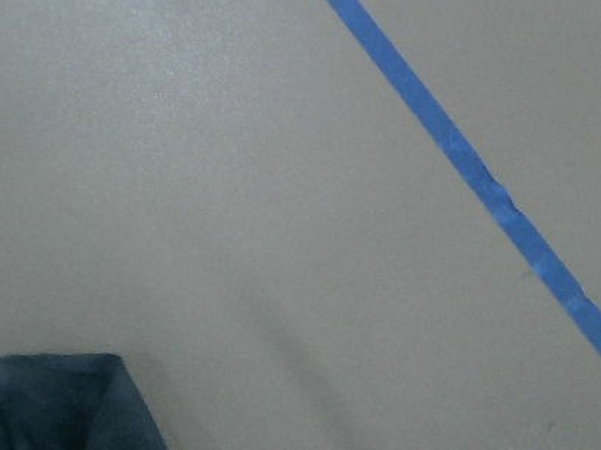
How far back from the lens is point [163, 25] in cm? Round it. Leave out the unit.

25

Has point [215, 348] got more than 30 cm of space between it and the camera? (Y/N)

N

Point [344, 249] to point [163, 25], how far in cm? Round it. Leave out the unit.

11

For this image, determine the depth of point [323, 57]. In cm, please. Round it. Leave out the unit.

25

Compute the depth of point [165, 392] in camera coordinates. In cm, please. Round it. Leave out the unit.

23

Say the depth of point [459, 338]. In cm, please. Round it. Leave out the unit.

24

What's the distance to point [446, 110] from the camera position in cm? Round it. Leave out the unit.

25

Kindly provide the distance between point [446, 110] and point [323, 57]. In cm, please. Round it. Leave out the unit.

5

